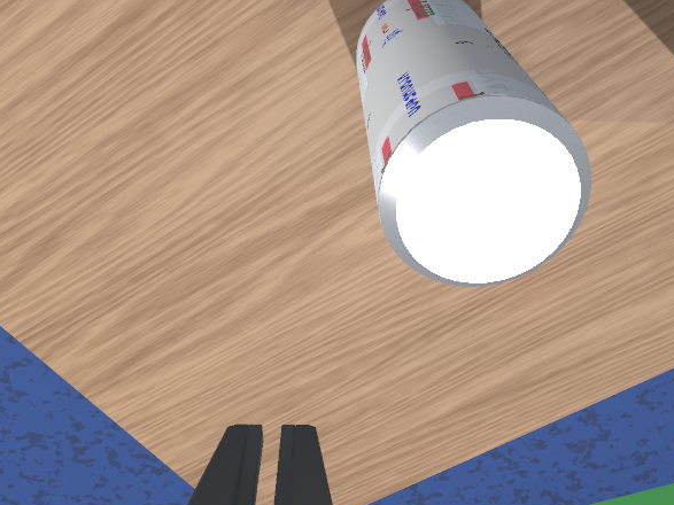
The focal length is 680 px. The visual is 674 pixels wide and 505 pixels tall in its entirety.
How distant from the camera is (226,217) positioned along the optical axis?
31.6cm

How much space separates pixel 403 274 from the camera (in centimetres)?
33.5

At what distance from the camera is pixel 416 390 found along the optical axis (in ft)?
1.24

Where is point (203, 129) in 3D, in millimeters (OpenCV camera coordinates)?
(-57, -53, 293)

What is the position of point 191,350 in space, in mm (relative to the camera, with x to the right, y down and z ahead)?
(-77, 52, 358)

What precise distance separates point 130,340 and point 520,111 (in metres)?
0.26

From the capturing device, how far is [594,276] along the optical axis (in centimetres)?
33.8

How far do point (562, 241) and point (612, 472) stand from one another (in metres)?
0.31

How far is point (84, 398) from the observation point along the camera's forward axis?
37.8 cm

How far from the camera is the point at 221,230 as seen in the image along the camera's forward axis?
12.58 inches

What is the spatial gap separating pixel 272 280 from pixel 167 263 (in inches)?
2.02

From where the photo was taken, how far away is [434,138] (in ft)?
0.51

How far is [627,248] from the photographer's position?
32.9 cm

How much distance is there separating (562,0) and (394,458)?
269 mm
